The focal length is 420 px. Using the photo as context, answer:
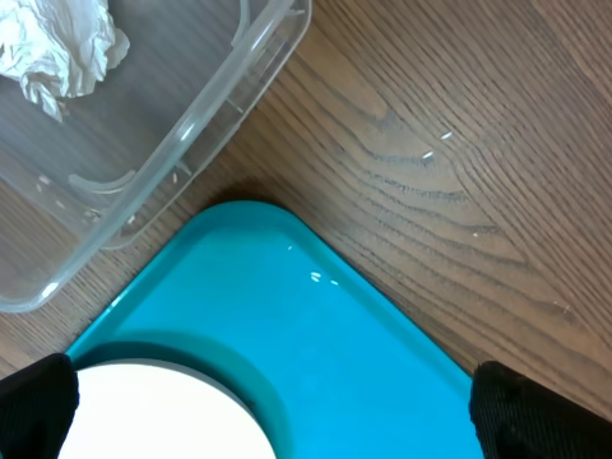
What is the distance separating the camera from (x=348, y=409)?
291 millimetres

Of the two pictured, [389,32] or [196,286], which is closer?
[389,32]

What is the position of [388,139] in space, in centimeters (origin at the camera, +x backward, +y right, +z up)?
(-24.8, 4.8, 5.3)

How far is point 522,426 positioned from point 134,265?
0.767 feet

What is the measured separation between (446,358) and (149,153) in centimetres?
23.1

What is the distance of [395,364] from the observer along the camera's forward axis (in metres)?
0.28

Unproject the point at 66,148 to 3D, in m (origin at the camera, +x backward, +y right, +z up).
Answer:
(-0.237, -0.143, 0.048)

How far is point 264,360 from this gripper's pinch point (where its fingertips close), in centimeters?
19.2

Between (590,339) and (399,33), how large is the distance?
0.24 m

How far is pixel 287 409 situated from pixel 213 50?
9.37 inches

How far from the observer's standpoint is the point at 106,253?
25.5cm

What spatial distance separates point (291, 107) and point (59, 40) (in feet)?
0.40

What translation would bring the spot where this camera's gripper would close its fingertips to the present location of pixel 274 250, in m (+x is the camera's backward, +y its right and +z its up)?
(-0.163, -0.012, 0.021)

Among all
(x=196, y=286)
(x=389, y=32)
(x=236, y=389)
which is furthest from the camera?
(x=236, y=389)

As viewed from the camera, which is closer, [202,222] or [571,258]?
[202,222]

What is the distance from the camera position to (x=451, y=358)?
0.29 meters

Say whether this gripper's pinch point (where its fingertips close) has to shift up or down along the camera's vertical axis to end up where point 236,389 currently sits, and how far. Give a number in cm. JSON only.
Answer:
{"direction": "down", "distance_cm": 7.7}

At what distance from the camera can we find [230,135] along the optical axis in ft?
0.79

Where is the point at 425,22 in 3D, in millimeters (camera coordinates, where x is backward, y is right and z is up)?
(-232, 65, 114)

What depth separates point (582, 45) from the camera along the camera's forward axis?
24.0 cm

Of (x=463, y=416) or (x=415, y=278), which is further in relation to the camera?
(x=463, y=416)

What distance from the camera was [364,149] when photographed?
0.816 feet

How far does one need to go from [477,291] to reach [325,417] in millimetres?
135

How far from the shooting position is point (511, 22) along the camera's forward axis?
0.23m

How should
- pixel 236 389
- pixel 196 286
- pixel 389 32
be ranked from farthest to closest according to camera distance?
pixel 236 389
pixel 196 286
pixel 389 32

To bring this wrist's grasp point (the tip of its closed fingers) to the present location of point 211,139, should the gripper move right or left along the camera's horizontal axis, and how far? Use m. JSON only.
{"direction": "left", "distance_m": 0.048}

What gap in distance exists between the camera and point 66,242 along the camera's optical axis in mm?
251
